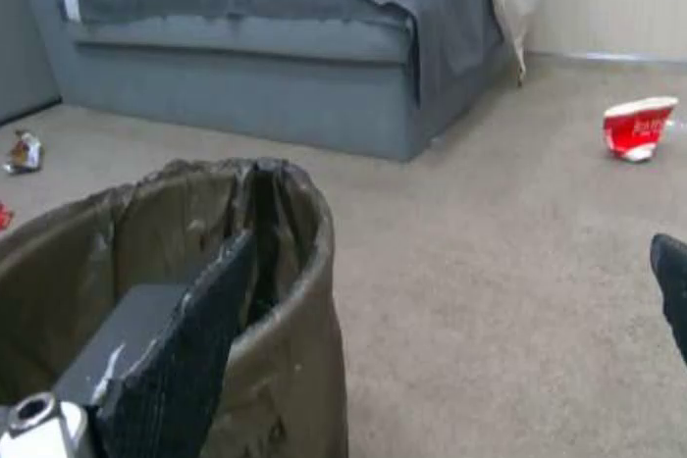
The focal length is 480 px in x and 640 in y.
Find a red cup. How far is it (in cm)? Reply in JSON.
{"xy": [635, 122], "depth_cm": 93.1}
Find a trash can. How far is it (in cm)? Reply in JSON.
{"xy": [17, 313], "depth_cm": 34.2}
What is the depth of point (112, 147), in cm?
131.9
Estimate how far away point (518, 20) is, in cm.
122.8
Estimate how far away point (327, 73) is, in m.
1.05
